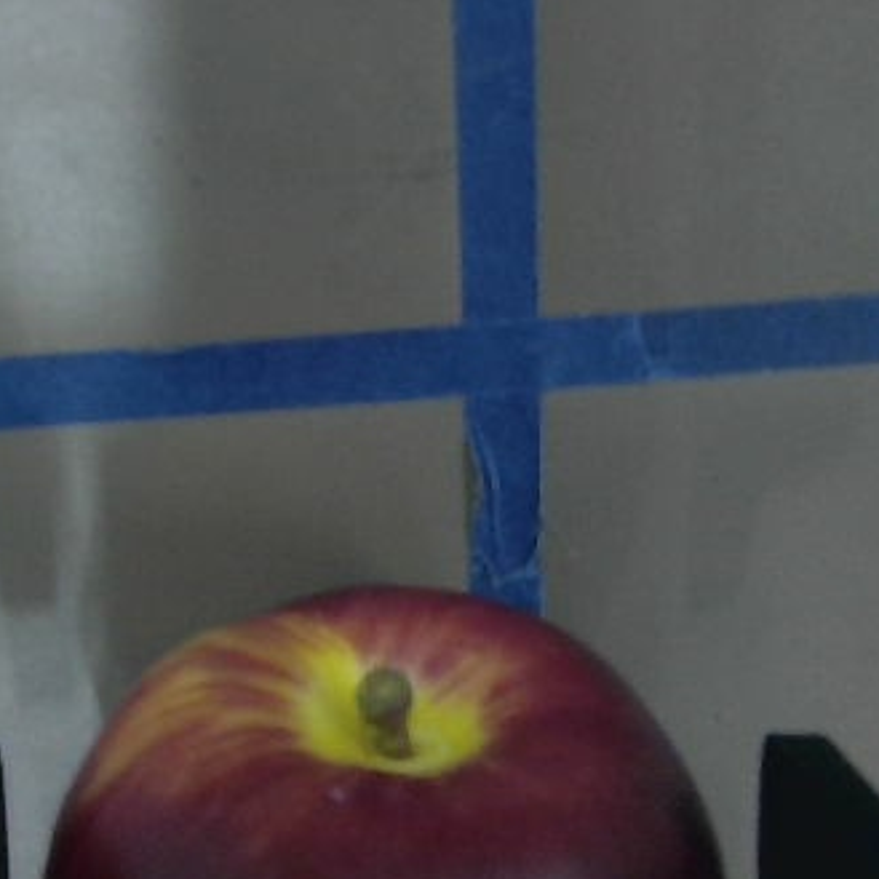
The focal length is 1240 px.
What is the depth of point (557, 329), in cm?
15.9
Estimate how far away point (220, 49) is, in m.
0.145
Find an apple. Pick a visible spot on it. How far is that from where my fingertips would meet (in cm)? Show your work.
Where the fingertips would meet: pixel (373, 767), depth: about 16.0 cm
Apple: pixel (367, 770), depth: about 14.2 cm
Forward = object depth - fingertip depth = 14.2 - 16.0 = -1.8 cm
Right of the fingertips: about -0.2 cm
Down from the fingertips: about -0.6 cm
Total distance = sqrt(forward^2 + right^2 + down^2) = sqrt((-1.8)^2 + (-0.2)^2 + (-0.6)^2) = 1.9 cm
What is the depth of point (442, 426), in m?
0.161
